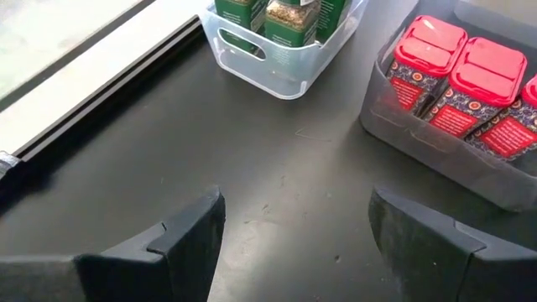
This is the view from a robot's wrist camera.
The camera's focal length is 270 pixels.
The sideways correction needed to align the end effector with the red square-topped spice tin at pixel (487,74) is sixteen centimetres to the right.
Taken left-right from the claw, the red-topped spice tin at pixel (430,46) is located twelve centimetres to the right.
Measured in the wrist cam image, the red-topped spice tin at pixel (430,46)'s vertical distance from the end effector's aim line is six centimetres up.
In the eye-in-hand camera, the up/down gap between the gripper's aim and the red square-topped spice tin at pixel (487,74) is four centimetres up.
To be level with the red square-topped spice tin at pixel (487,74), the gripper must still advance thirteen centimetres.
